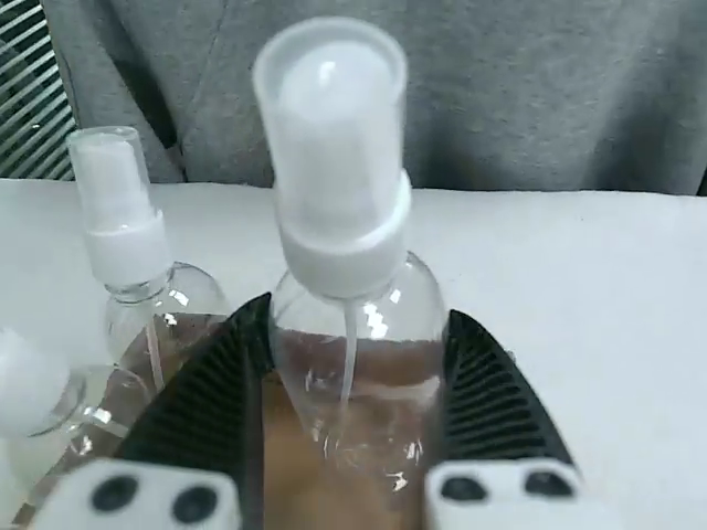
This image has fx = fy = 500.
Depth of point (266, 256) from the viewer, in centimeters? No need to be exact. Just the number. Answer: 33
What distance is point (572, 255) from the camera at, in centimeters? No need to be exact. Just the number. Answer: 30
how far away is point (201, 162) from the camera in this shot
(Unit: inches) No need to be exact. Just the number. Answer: 15
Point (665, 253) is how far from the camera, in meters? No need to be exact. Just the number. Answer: 0.30
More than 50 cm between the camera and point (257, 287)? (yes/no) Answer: No.
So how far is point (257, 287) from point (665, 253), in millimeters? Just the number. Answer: 247
